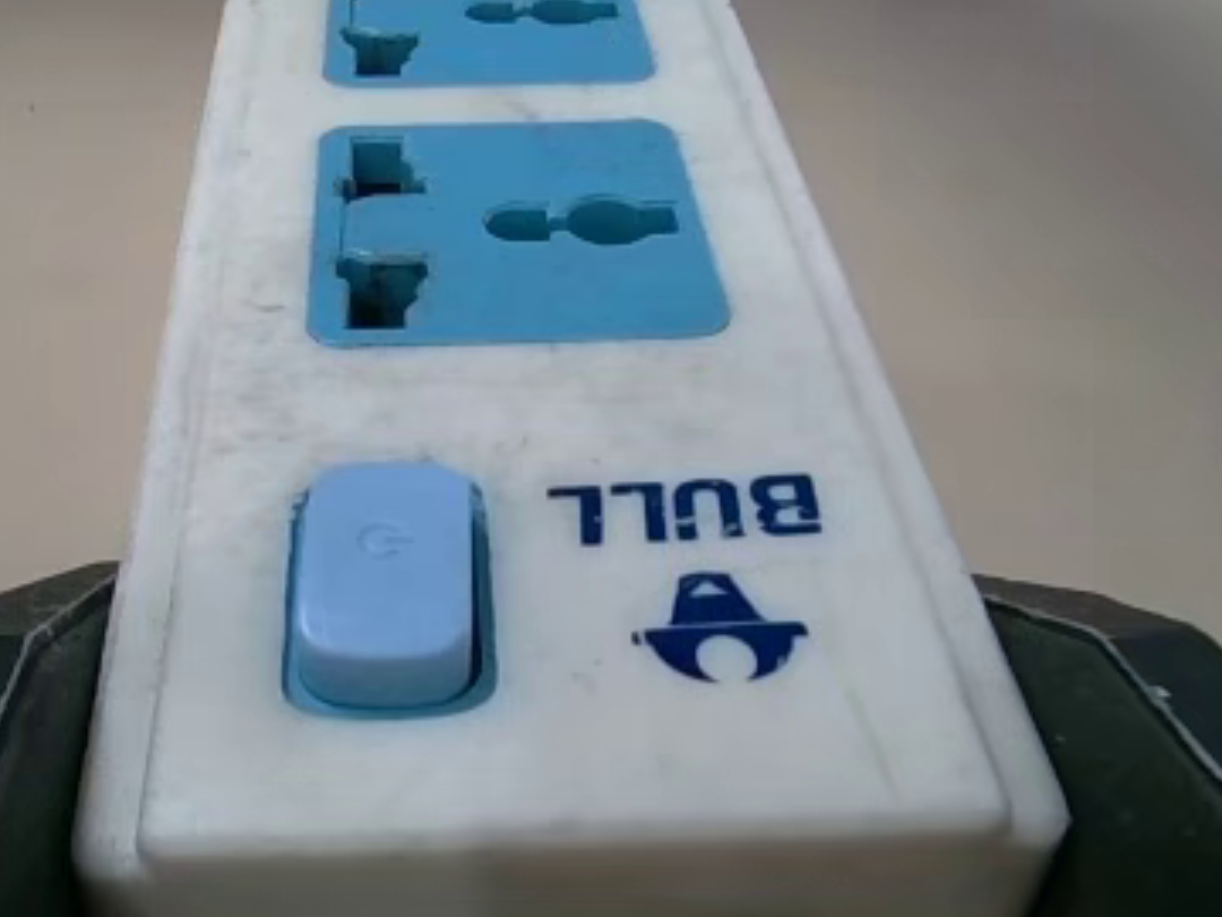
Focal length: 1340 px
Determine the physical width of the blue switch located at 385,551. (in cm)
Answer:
Something like 1.0 centimetres.
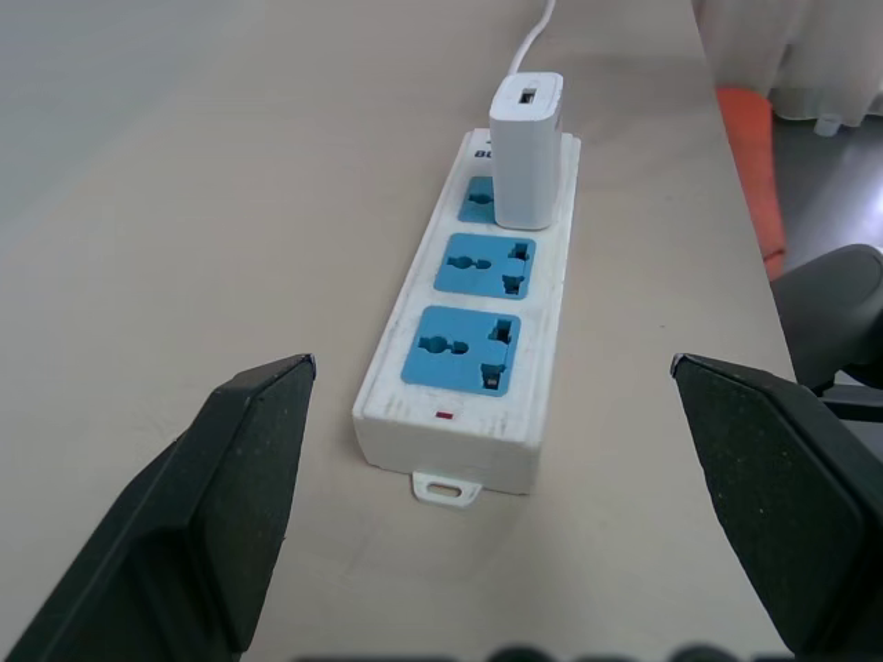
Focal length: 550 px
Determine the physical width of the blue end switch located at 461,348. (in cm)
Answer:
Something like 3.2 centimetres.
